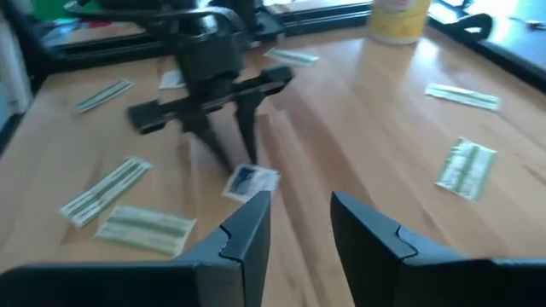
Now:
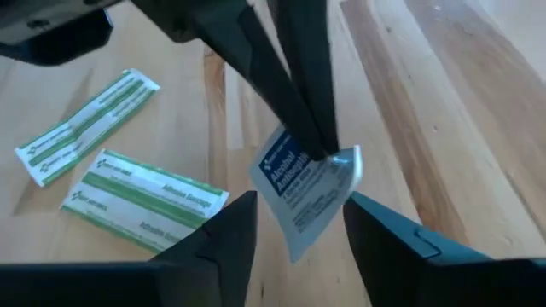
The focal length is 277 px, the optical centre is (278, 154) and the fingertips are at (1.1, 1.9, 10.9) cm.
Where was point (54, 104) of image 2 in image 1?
[78, 180]
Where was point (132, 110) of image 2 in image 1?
[135, 180]
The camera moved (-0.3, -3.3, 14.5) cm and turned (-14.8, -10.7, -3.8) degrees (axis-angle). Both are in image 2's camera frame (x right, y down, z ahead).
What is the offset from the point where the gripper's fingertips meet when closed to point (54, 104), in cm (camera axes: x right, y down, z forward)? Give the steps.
Same point in image 1: (78, 180)
Lens distortion: small
Corrected for the turn = (78, 180) rotated by (14.8, 10.7, 3.8) degrees = (147, 98)
Parallax in x = 147 − 54 = 93 px
Pixels from centre = 147 − 278 = -131 px
Depth = (focal length × move right − pixels from centre × move ahead) / parallax = (277 × (-0.3) − (-131) × 14.5) / 93 = (-83.1 − (-1899.5)) / 93 = 1816.4 / 93 = 19.5 cm
Right of the camera ≈ -16.0 cm
Down from the camera ≈ -3.6 cm
Offset = (right, down, depth) − fingertips = (-16.0, -3.6, 19.5) − (1.1, 1.9, 10.9) = (-17.1, -5.5, 8.6) cm
If I closed now, would that point be between the fingertips? no
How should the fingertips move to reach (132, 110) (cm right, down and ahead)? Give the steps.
Same point in image 1: (135, 180)
Lens distortion: small
Corrected for the turn = (135, 180) rotated by (14.8, 10.7, 3.8) degrees = (195, 101)
Parallax in x = 195 − 132 = 63 px
Pixels from centre = 195 − 278 = -83 px
Depth = (focal length × move right − pixels from centre × move ahead) / parallax = (277 × (-0.3) − (-83) × 14.5) / 63 = (-83.1 − (-1203.5)) / 63 = 1120.4 / 63 = 17.8 cm
Right of the camera = (x − centre x) × depth / focal length = (132 − 278) × 17.8 / 277 = -9.4 cm
Down from the camera = (y − centre y) × depth / focal length = (110 − 154) × 17.8 / 277 = -2.8 cm
Offset = (right, down, depth) − fingertips = (-9.4, -2.8, 17.8) − (1.1, 1.9, 10.9) = (-10.5, -4.7, 6.9) cm
If I closed now, would that point be between the fingertips? no
